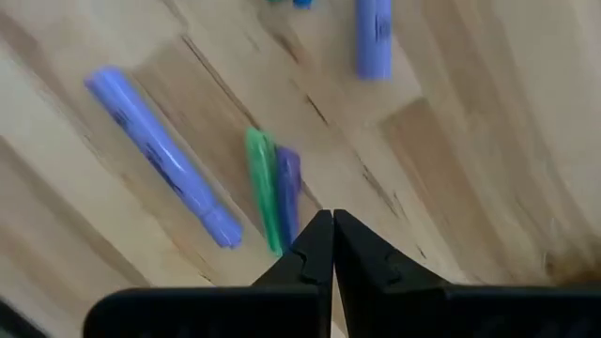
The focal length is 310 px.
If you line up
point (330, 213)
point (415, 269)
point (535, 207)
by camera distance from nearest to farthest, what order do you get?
point (415, 269) < point (330, 213) < point (535, 207)

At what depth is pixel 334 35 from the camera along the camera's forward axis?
0.162m

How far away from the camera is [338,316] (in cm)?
22.0

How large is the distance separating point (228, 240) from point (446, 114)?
149mm

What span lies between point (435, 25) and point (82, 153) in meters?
0.213

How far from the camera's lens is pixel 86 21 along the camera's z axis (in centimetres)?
15.6

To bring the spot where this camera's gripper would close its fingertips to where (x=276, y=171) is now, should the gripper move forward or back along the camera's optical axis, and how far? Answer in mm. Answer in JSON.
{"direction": "forward", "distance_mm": 72}

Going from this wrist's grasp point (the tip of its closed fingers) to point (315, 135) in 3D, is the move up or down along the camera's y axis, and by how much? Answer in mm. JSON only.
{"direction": "up", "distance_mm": 38}

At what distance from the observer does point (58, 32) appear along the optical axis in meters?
0.158

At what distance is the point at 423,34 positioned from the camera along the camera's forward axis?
0.163 m

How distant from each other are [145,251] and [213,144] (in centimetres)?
8.8

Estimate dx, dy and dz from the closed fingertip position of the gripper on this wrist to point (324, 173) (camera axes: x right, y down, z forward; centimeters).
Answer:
(0.0, -1.6, 7.6)

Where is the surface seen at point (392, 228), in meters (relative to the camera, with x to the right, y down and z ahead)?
(0.056, 0.039, 0.198)

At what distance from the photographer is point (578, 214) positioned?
0.199 metres

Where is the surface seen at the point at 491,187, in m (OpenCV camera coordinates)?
(0.117, 0.011, 0.191)

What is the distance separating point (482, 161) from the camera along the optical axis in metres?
0.186

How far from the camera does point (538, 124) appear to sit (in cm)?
18.0

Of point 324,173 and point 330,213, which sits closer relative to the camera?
point 330,213

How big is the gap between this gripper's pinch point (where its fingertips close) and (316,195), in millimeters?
81

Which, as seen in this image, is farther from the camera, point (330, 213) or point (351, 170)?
point (351, 170)

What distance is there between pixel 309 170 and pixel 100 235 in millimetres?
141

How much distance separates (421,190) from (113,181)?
190 mm

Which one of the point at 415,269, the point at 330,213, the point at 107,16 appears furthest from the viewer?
the point at 107,16

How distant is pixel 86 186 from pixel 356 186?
165 mm

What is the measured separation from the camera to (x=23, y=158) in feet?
0.583

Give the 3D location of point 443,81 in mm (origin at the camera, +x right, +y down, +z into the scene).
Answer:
(77, -50, 171)
